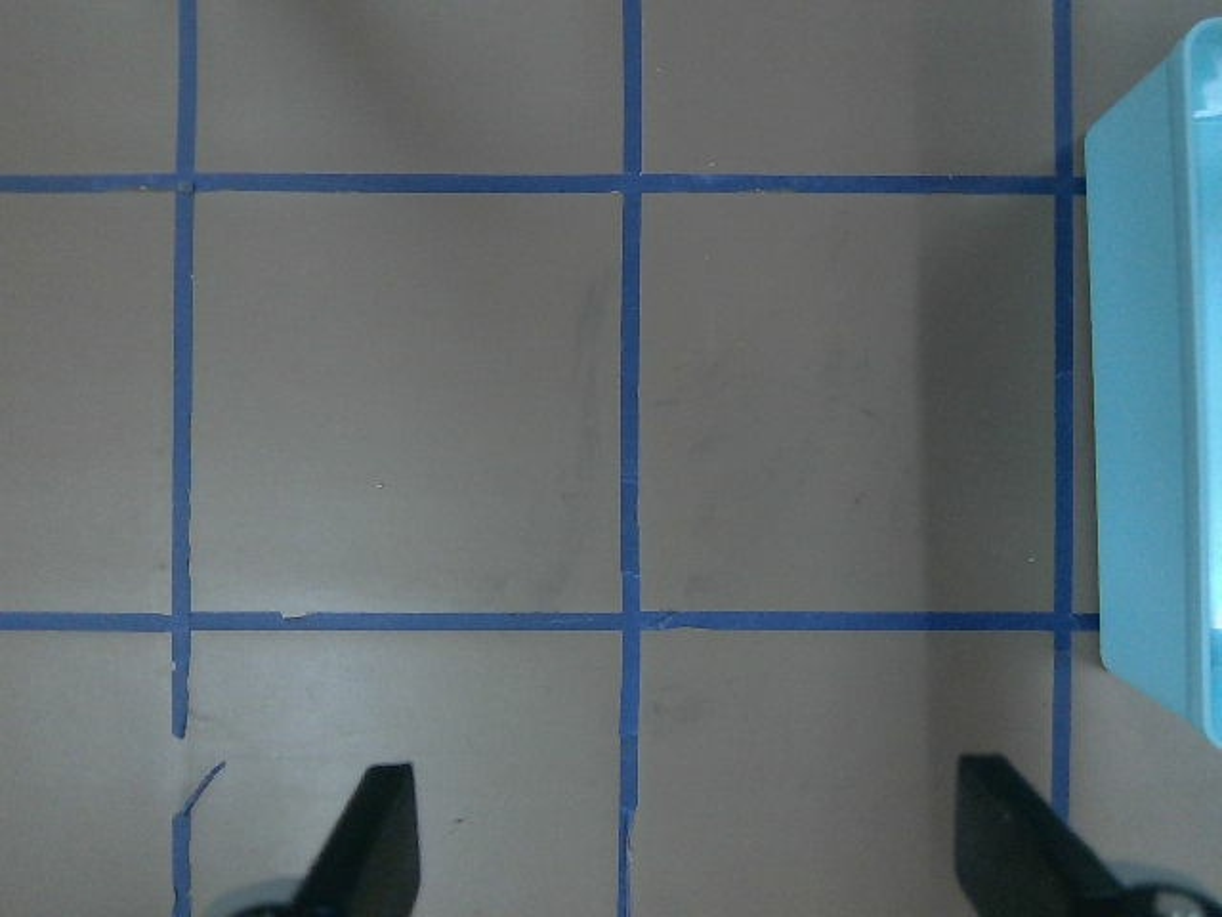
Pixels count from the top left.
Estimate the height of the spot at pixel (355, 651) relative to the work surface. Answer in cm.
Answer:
~0.0 centimetres
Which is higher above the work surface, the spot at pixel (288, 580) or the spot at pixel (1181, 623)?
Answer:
the spot at pixel (1181, 623)
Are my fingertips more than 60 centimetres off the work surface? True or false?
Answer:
false
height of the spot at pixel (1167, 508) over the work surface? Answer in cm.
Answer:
~7.0 centimetres
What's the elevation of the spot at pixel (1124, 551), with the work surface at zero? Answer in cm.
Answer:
~2.9 centimetres
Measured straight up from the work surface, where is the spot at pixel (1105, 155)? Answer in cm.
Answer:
~2.3 centimetres
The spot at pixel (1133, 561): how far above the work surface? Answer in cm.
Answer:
~3.8 centimetres
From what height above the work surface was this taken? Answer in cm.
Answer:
~48.7 centimetres
